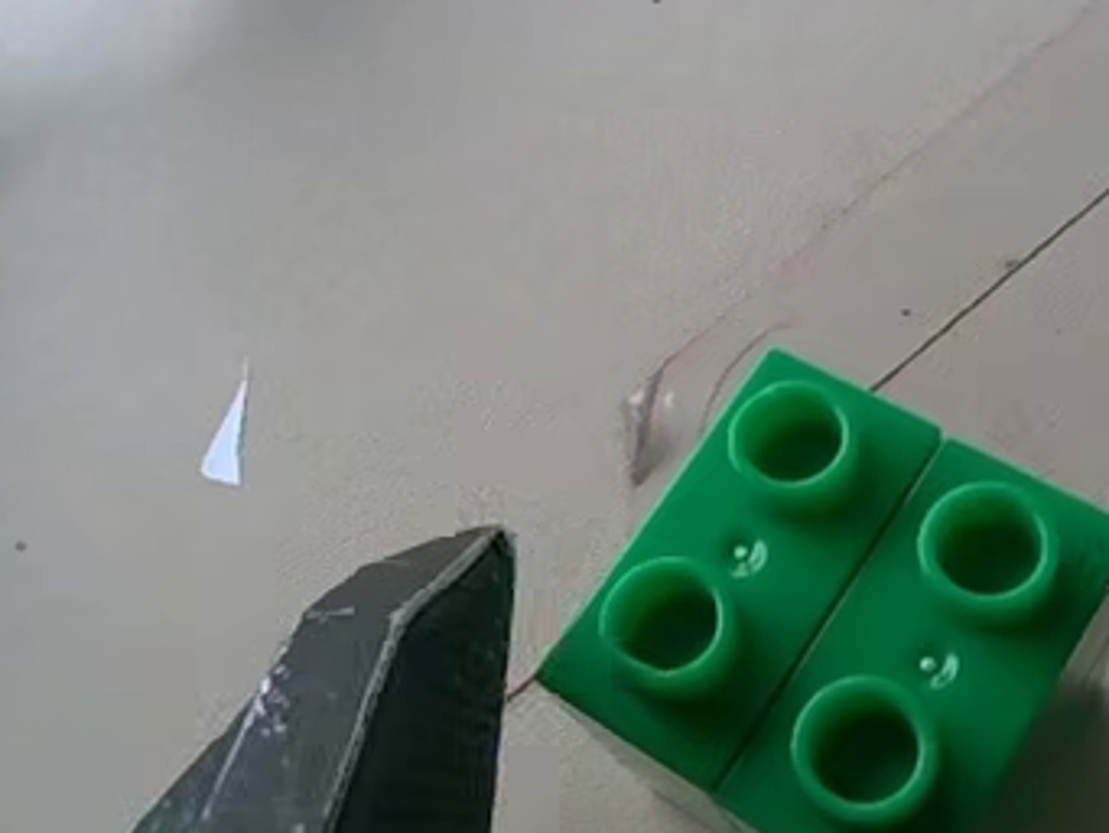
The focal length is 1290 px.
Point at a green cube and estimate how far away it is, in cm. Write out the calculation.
Position in the image: (710, 606)
Edge pixels: (624, 757), (839, 382)
Size in pixels = √((839 - 624)² + (757 - 382)²) = 432 px
Real size ≈ 3.3 cm
Distance from the camera = focal length × real size / size in pixels = 1290 × 3.3 / 432 = 9.9 cm
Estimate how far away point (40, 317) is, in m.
0.176
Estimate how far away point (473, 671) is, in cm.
9.7
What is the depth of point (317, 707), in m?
0.071
